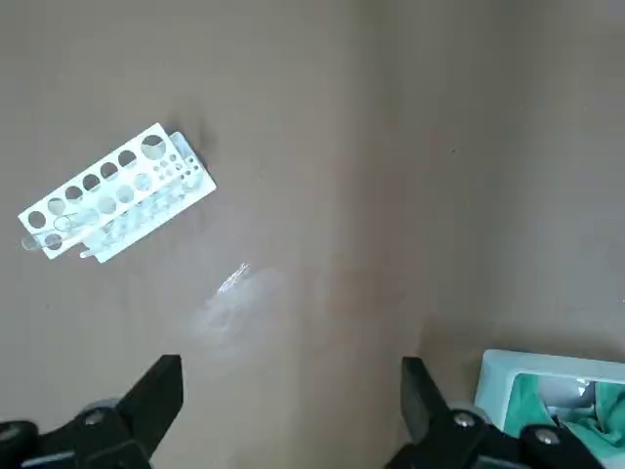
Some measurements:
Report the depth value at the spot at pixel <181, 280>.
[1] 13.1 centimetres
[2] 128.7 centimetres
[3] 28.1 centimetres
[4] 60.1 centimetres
4
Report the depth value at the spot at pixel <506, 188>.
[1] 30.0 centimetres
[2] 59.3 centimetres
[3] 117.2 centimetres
2
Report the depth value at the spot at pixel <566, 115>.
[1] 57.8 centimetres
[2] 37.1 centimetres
1
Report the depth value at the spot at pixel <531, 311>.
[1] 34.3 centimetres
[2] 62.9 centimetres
2
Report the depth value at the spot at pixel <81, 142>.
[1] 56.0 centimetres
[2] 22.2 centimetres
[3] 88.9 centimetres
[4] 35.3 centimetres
1
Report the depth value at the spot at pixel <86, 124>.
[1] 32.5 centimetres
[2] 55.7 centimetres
2
